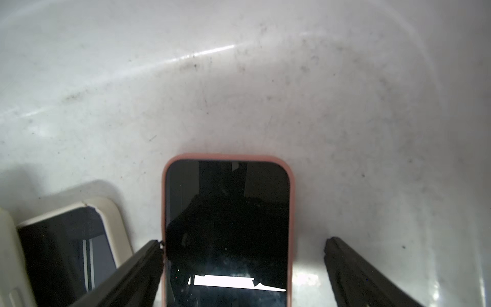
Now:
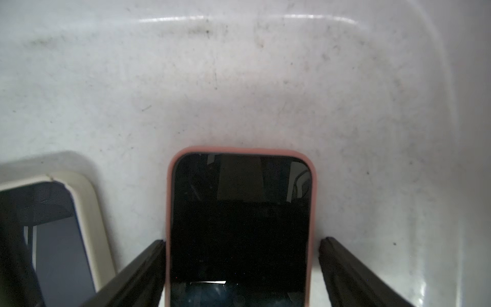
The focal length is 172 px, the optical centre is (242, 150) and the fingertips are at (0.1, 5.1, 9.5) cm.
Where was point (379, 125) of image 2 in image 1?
[369, 126]
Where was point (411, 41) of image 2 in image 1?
[389, 40]
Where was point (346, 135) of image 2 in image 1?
[335, 140]
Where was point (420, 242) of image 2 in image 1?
[432, 244]
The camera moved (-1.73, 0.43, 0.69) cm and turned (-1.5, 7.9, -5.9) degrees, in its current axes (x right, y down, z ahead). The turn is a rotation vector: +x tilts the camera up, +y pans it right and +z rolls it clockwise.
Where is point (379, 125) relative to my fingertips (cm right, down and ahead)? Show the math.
In image 1: (369, 126)
Lens distortion: small
Corrected for the turn = (369, 126) rotated by (1.5, -7.9, 5.9) degrees = (338, 135)
Disparity in x = 338 - 379 = -41 px
Pixels from centre = 338 - 242 = 96 px
Depth = (focal length * move right - pixels from centre * move ahead) / disparity = (172 * (-1.73) - 96 * 0.69) / (-41) = (-297.56 - 66.24) / (-41) = -363.8 / (-41) = 8.9 cm
Right of the camera = (x - centre x) * depth / focal length = (379 - 242) * 8.9 / 172 = 7.1 cm
Down from the camera = (y - centre y) * depth / focal length = (125 - 150) * 8.9 / 172 = -1.3 cm
Offset = (right, down, depth) - fingertips = (7.1, -1.3, 8.9) - (0.1, 5.1, 9.5) = (7.0, -6.4, -0.6) cm
Between the fingers? no
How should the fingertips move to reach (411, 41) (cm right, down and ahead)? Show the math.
In image 1: (389, 40)
Lens distortion: small
Corrected for the turn = (389, 40) rotated by (1.5, -7.9, 5.9) degrees = (363, 59)
Disparity in x = 363 - 411 = -48 px
Pixels from centre = 363 - 242 = 121 px
Depth = (focal length * move right - pixels from centre * move ahead) / disparity = (172 * (-1.73) - 121 * 0.69) / (-48) = (-297.56 - 83.49) / (-48) = -381.05 / (-48) = 7.9 cm
Right of the camera ~ 7.7 cm
Down from the camera ~ -4.7 cm
Offset = (right, down, depth) - fingertips = (7.7, -4.7, 7.9) - (0.1, 5.1, 9.5) = (7.6, -9.8, -1.6) cm
Between the fingers? no
